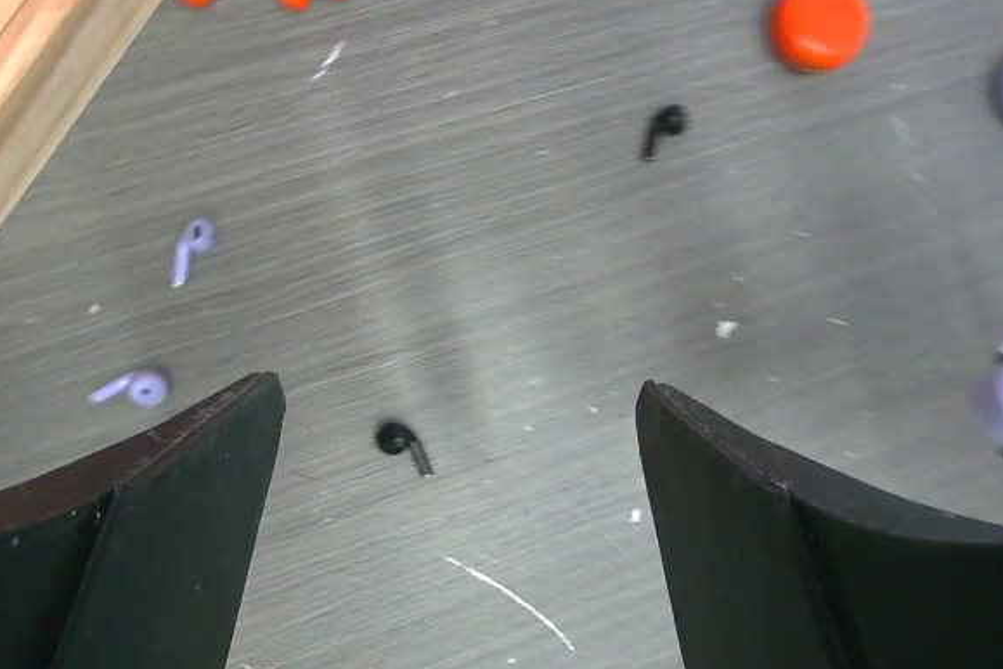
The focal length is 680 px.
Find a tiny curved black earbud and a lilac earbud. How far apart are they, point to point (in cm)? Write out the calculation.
Tiny curved black earbud: pixel (394, 437), depth ≈ 31.6 cm
Lilac earbud: pixel (198, 238), depth ≈ 31.1 cm
Difference across the image ≈ 12.9 cm
Depth difference = 31.6 − 31.1 = 0.5 cm
Total distance = √(difference across the image² + depth difference²) = √(12.9² + 0.5²) = 12.9 cm
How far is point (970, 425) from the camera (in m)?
0.37
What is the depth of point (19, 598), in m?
0.06
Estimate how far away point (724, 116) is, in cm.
35.6
